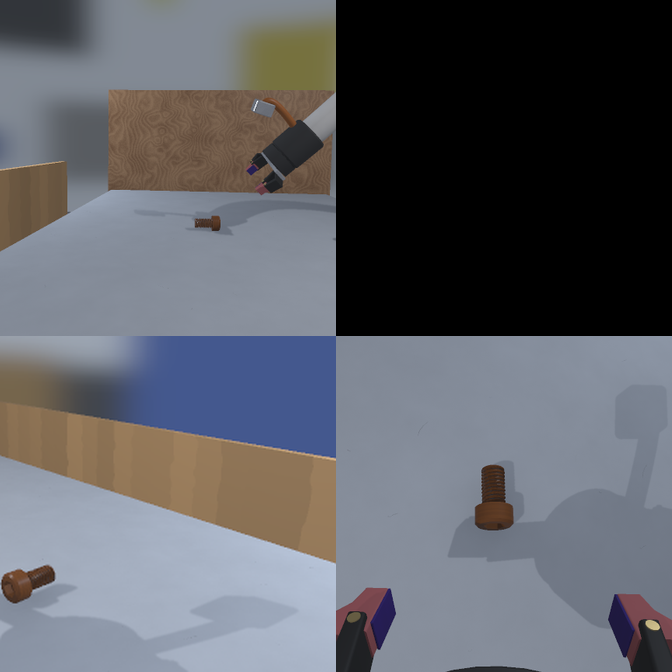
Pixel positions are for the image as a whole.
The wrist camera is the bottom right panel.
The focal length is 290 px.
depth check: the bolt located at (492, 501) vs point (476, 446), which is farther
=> Farther: point (476, 446)
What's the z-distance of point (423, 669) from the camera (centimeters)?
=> It's 19.3 cm away.
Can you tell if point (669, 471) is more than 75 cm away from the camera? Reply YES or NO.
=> NO
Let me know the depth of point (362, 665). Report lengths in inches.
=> Roughly 3.7 in.
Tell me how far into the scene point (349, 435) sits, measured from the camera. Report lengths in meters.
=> 0.237 m from the camera.
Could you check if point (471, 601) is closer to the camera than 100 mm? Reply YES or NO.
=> NO
